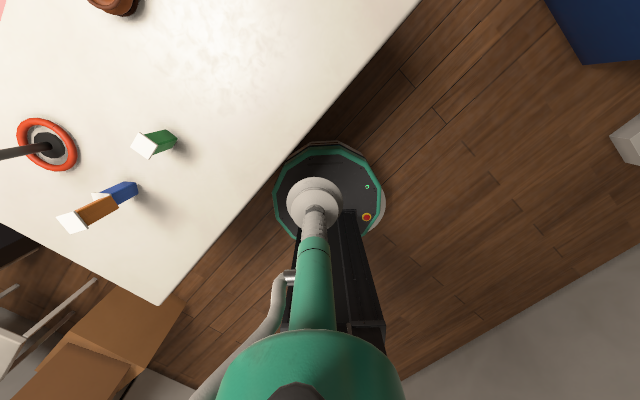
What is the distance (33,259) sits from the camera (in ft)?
5.470

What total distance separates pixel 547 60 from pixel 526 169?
553 millimetres

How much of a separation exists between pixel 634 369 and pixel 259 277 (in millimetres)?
2193

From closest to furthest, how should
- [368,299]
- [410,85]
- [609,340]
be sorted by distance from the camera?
[368,299] < [410,85] < [609,340]

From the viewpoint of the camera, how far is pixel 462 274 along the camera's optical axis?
1700 mm

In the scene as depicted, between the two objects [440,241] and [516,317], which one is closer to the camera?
[440,241]

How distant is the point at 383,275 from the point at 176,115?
156.1 cm

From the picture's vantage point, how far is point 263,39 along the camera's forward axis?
52.8 cm

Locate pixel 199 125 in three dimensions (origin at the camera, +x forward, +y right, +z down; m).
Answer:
(0.603, -0.301, -0.186)

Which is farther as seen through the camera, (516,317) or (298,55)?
(516,317)

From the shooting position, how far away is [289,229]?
1.269m

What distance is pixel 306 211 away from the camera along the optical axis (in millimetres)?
170

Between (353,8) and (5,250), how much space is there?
205.3cm

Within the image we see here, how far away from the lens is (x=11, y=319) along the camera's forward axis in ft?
6.051

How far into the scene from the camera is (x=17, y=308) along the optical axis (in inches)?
73.17

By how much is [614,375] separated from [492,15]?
6.593ft

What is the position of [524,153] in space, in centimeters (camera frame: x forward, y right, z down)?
(135.0, 114.4, -26.0)

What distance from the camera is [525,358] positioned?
5.440ft

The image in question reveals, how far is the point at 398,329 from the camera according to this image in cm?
193.0

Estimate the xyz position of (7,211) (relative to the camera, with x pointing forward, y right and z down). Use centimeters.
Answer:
(70.5, -91.3, 3.4)

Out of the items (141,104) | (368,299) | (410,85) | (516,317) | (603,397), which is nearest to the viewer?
(141,104)

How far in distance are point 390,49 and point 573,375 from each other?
2150 mm

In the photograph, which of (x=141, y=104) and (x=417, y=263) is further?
(x=417, y=263)
